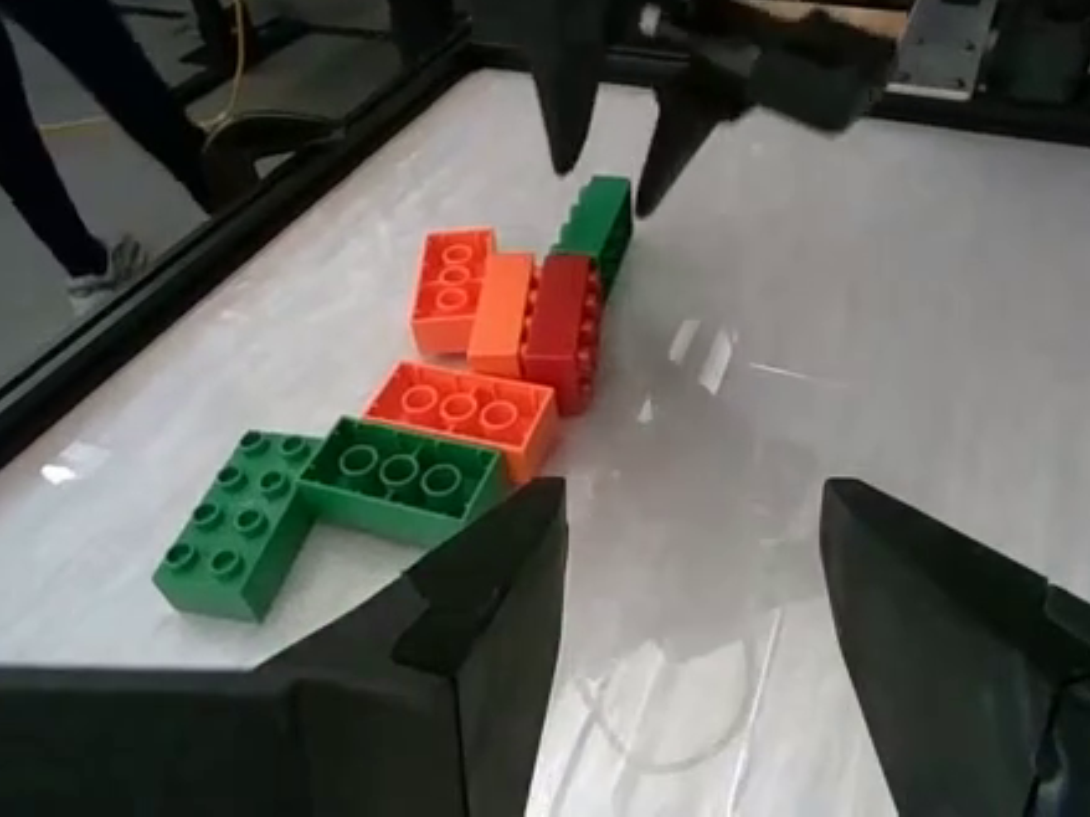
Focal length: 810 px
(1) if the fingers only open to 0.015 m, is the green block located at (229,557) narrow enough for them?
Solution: No
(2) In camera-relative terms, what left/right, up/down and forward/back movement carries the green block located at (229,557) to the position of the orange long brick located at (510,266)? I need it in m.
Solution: right by 0.080, up by 0.103, forward by 0.081
